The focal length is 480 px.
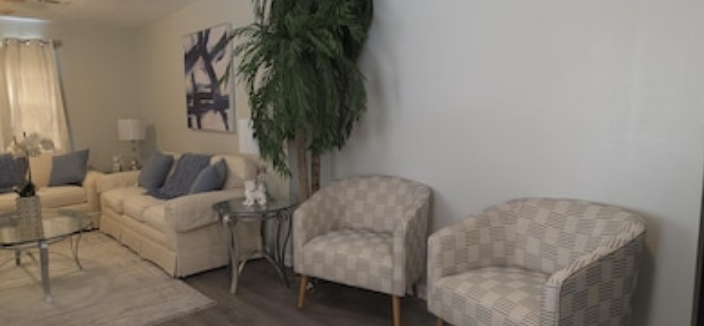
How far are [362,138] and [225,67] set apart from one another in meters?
1.67

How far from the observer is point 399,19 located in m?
3.12

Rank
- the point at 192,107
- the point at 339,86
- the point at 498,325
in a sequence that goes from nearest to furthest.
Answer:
1. the point at 498,325
2. the point at 339,86
3. the point at 192,107

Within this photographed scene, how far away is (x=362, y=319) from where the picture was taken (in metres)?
2.93

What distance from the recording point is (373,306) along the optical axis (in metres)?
3.12

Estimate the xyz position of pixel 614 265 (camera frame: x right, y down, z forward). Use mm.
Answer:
(1015, 404, 2047)

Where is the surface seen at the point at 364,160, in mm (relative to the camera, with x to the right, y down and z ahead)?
(71, -19, 3453)

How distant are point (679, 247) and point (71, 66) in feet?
19.2

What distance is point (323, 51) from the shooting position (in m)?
2.91

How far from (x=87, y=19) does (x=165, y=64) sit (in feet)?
3.23

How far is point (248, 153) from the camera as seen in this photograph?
12.7 ft

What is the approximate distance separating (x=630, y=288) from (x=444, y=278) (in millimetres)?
745

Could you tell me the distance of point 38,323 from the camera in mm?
2709

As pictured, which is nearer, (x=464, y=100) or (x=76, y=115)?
(x=464, y=100)

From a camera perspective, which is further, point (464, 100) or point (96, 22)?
point (96, 22)

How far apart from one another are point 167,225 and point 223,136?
1308 mm

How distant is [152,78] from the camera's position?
5664 millimetres

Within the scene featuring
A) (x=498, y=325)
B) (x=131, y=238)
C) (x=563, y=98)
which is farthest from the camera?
(x=131, y=238)

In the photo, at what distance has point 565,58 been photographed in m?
2.49

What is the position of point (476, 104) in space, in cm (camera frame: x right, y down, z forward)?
(68, -33, 283)

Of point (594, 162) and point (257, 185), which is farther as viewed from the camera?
point (257, 185)

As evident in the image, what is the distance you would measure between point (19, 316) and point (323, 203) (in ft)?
6.77

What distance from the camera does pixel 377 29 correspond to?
10.7 feet
